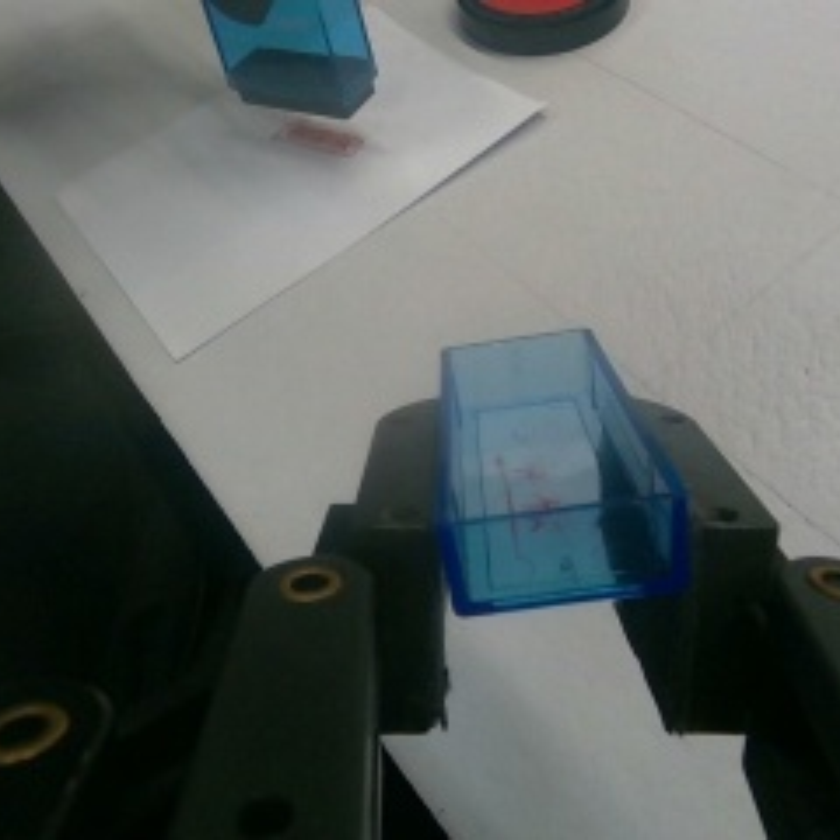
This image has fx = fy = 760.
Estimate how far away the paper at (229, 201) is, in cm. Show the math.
Physical size ~ 14.7 cm
Opposite edges: (115, 278), (442, 61)
Apparent size = sqrt((442 - 115)**2 + (278 - 61)**2) = 392 px
Depth = focal length * physical size / apparent size = 760 * 14.7 / 392 = 28.5 cm
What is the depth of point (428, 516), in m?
0.08
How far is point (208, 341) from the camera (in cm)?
23.6
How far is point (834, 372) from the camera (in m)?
0.20
